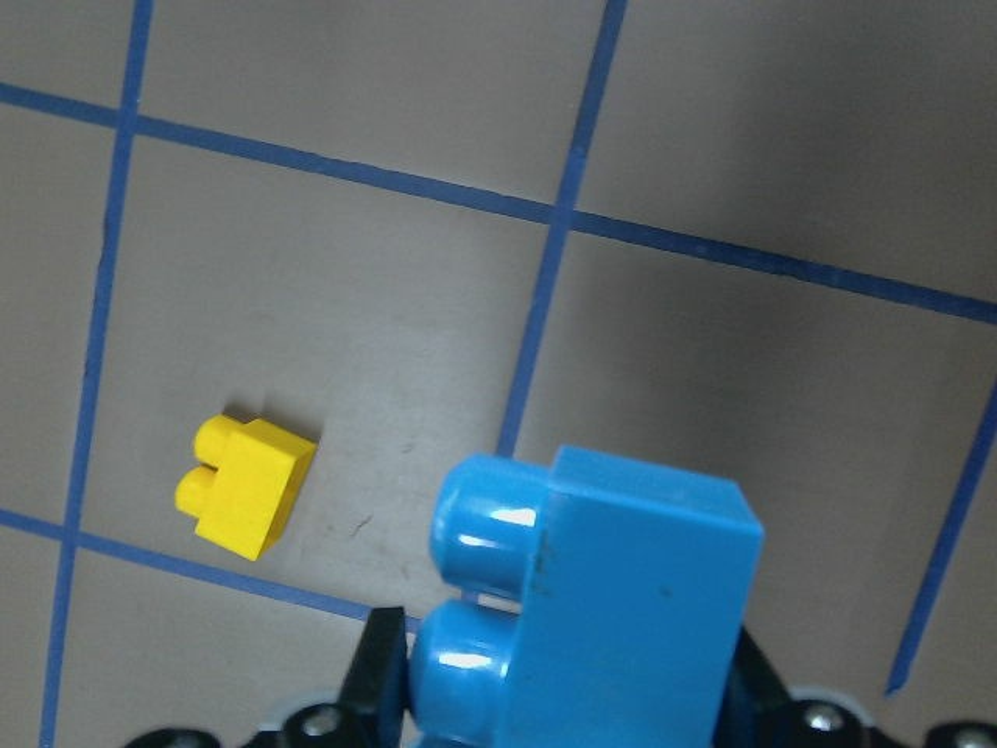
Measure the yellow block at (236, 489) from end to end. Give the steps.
Physical size ≈ 6.9 cm
Endpoints: (215, 542), (264, 421)
Size in the image = √((264 − 215)² + (542 − 421)²) = 131 px
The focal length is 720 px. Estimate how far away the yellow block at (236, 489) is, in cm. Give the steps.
Depth = focal length × physical size ÷ size in the image = 720 × 6.9 ÷ 131 = 37.9 cm
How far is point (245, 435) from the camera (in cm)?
38.1
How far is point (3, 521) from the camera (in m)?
0.429
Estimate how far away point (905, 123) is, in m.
0.349
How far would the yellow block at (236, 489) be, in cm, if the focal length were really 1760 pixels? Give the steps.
Depth = focal length × physical size ÷ size in the image = 1760 × 6.9 ÷ 131 = 92.7 cm
